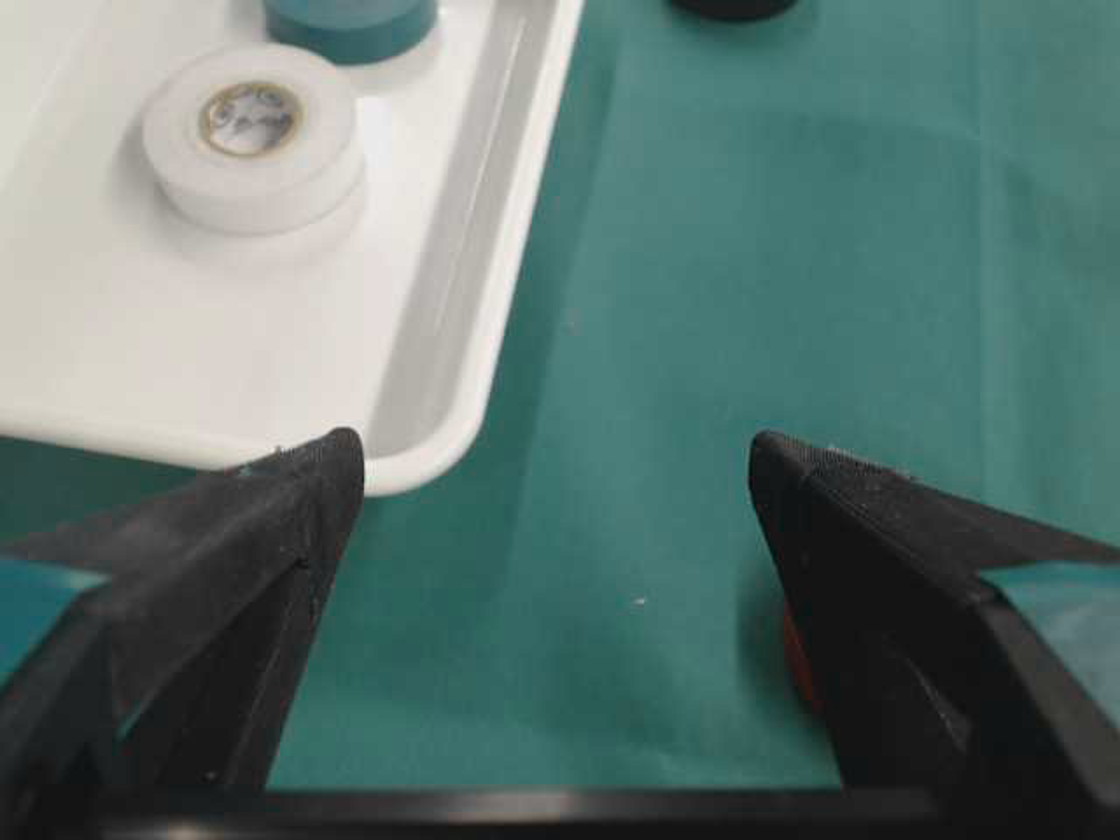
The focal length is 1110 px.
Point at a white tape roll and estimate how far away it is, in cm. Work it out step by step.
Position in the image: (251, 132)
Edges: (149, 155), (355, 126)
Size in pixels = √((355 - 149)² + (155 - 126)²) = 208 px
True size ≈ 7.3 cm
Depth = focal length · true size / size in pixels = 1110 · 7.3 / 208 = 39.0 cm
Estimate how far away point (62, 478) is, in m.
0.353
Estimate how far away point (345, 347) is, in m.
0.377
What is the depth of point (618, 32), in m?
0.460
